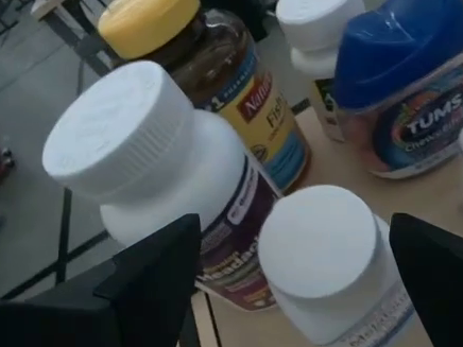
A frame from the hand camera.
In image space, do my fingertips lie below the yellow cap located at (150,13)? yes
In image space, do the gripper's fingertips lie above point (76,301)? yes
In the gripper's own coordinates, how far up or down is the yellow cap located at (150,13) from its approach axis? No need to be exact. 3 in up
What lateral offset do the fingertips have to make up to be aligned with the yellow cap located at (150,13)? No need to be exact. 2 in left
